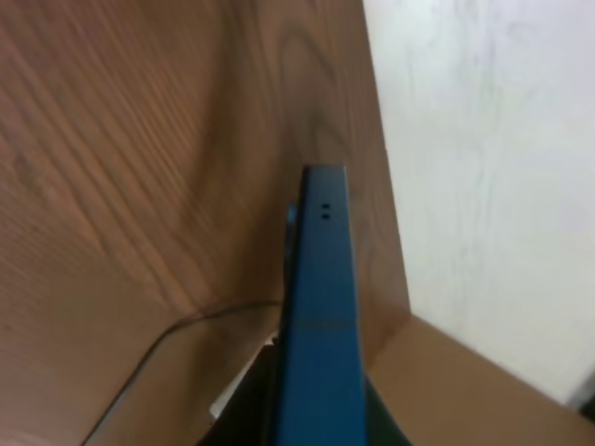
Operator: Please identify which of the spot at pixel 561,98 and the spot at pixel 394,160 is nearest the camera.
Robot: The spot at pixel 561,98.
Operator: The spot at pixel 32,232 vs the spot at pixel 274,39, which is nearer the lens?
Robot: The spot at pixel 32,232.
Operator: What is the depth value of the spot at pixel 130,409? Use millimetres.
Robot: 462 millimetres.
Operator: Distance of the spot at pixel 243,139 from the lens? Use millimetres.
Robot: 410 millimetres.
Operator: depth of the spot at pixel 465,365
Use millimetres.
Robot: 916 millimetres.
